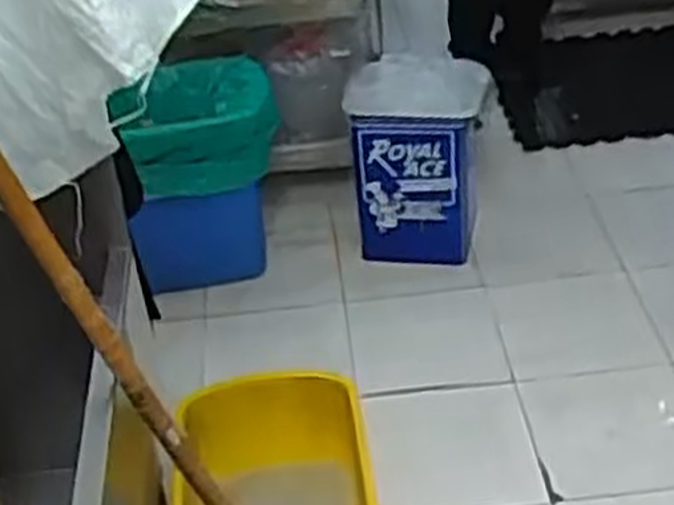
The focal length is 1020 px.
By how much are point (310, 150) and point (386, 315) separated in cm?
48.5

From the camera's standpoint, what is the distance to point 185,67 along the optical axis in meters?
2.086

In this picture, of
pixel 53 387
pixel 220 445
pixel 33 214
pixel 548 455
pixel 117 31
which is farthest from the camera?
pixel 548 455

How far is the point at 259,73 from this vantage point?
2158 mm

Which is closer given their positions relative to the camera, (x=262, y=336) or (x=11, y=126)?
(x=11, y=126)

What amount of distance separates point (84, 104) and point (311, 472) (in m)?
0.867

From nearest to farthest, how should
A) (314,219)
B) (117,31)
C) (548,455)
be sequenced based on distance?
(117,31), (548,455), (314,219)

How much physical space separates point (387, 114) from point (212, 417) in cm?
82.0

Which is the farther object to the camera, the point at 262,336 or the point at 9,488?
the point at 262,336

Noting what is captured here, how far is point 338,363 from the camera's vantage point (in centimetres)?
206.1

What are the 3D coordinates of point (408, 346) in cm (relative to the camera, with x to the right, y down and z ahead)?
(13.6, 17.9, 194.4)

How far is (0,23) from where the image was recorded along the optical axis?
95.4 cm

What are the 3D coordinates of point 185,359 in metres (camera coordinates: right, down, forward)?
(-0.299, 0.211, 1.998)

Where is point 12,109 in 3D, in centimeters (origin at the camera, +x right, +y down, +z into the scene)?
(-30.2, -13.3, 95.4)

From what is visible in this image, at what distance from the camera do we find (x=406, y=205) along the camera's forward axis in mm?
2086

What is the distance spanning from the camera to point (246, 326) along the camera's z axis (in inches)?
81.63

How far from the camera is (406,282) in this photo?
82.74 inches

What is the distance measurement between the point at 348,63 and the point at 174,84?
41.4cm

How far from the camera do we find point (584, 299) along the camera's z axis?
2051 mm

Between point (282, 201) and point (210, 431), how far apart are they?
2.925 ft

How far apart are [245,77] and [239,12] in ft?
0.451

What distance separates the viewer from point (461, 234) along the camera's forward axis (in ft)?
6.956

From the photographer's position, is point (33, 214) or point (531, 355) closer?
point (33, 214)
